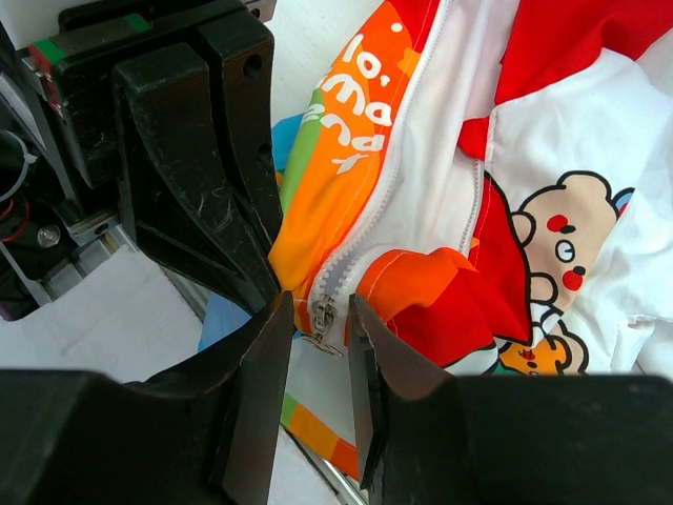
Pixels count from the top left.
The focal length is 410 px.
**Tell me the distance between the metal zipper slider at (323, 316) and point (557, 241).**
about 17.2 centimeters

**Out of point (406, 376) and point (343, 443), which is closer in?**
point (406, 376)

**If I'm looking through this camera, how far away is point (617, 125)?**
about 26.0 centimeters

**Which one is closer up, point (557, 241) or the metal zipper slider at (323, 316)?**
the metal zipper slider at (323, 316)

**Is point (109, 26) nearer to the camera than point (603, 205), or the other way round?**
point (109, 26)

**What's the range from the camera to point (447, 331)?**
about 16.6 centimeters

